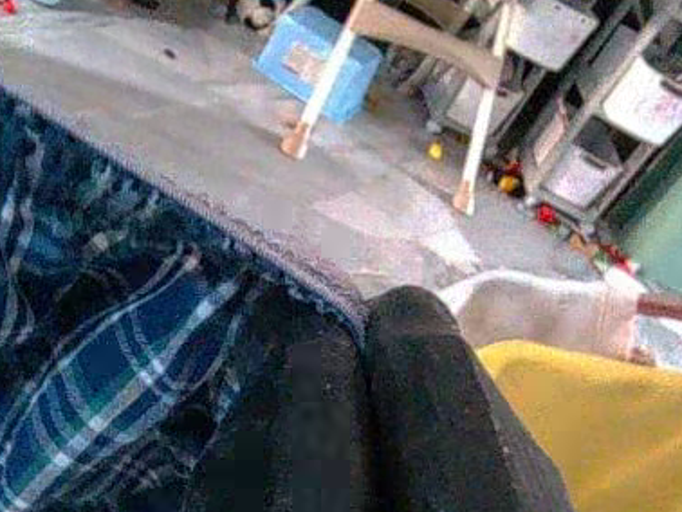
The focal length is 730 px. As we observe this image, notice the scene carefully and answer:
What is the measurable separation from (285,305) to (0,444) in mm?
60

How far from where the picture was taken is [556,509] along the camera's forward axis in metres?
0.063

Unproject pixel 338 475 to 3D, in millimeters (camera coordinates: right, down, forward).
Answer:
(0, 19, 61)

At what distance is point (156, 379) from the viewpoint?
0.100m

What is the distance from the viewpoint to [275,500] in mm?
57

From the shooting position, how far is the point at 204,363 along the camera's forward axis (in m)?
0.098

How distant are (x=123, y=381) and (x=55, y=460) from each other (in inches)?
0.82

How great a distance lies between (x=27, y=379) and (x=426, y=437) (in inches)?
2.90

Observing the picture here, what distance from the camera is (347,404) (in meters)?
0.070

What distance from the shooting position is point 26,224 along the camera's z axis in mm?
105

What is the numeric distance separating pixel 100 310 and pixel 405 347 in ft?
0.164

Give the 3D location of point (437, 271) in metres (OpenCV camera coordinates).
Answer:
(0.203, 0.035, 1.588)

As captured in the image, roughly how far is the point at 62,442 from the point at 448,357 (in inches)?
2.57

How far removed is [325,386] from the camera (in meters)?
0.071

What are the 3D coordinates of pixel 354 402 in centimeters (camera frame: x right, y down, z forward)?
(0.1, 1.4, 7.1)

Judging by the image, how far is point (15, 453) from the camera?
0.112 m

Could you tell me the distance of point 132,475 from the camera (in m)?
0.112
